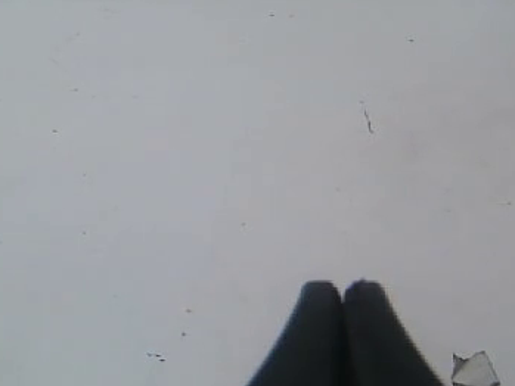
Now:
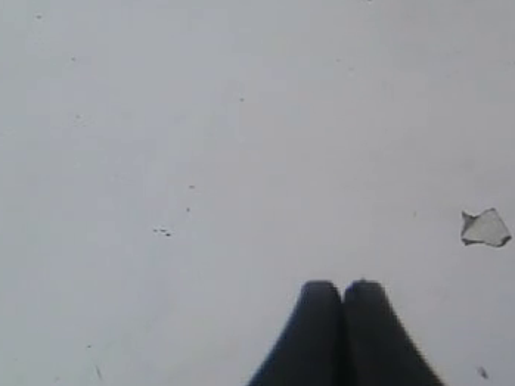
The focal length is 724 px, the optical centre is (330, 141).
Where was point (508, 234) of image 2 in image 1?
[497, 380]
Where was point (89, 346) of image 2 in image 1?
out of view
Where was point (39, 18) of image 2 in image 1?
[54, 131]
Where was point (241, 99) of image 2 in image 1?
[242, 223]
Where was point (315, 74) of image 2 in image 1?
[315, 202]
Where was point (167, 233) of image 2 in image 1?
[160, 357]
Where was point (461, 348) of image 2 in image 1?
out of view
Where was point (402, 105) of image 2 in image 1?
[397, 239]
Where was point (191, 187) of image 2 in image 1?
[187, 311]
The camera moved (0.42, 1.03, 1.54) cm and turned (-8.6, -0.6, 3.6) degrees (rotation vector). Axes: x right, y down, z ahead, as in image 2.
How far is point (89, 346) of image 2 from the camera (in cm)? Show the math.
In image 1: out of view, so can't triangulate
Depth by eye ≈ 27.3 cm
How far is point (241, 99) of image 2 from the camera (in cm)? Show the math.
In image 1: (242, 223)
Lens distortion: small
With the camera's turn undone = (242, 223) rotated by (8.6, 0.6, -3.6) degrees = (252, 119)
Parallax in y = 119 - 99 = 20 px
Pixels from centre = 119 - 141 = -22 px
Depth = (focal length × move down - pixels from centre × move ahead) / parallax = (724 × 1.03 - (-22) × 1.54) / 20 = (745.72 - (-33.88)) / 20 = 779.6 / 20 = 39.0 cm
